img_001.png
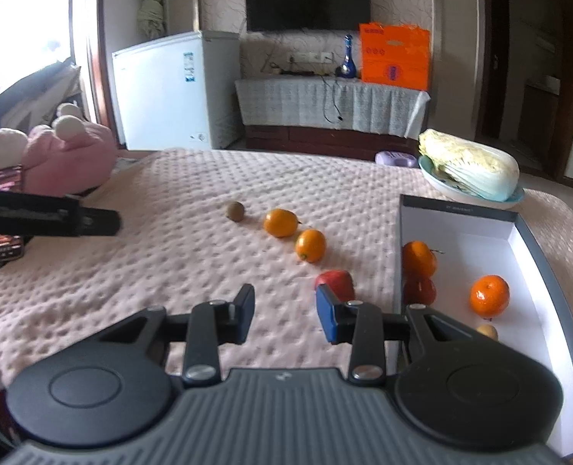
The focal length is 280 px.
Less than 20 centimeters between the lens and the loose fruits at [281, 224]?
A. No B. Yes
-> A
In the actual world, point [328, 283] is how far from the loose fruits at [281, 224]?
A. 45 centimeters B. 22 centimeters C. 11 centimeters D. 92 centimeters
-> C
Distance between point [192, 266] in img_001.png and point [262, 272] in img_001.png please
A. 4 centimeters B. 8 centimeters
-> B
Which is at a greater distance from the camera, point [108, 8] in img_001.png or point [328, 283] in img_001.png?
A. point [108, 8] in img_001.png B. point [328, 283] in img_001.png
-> A
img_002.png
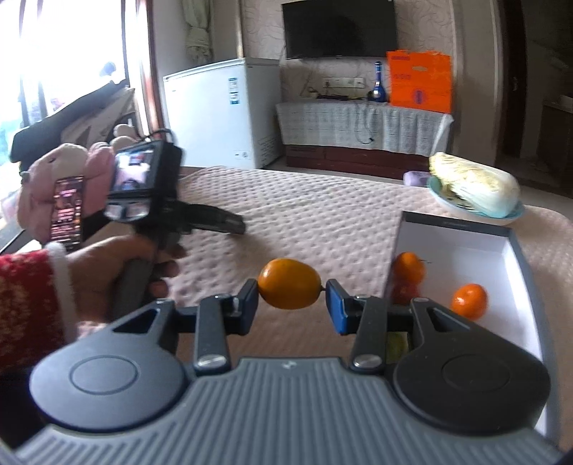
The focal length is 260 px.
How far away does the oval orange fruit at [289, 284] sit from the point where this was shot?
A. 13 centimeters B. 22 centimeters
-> A
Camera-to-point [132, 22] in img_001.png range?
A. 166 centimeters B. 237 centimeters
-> A
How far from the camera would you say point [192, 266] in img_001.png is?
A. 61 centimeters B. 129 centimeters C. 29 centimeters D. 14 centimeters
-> C
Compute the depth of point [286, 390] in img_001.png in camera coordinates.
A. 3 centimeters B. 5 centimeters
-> B
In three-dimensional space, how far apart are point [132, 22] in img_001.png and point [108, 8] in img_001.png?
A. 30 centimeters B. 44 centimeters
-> A
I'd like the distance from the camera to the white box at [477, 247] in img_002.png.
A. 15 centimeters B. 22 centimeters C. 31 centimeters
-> C
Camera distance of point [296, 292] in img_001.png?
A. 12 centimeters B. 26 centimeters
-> B
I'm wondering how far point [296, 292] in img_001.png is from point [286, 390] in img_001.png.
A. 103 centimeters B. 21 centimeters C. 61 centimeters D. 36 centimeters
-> B
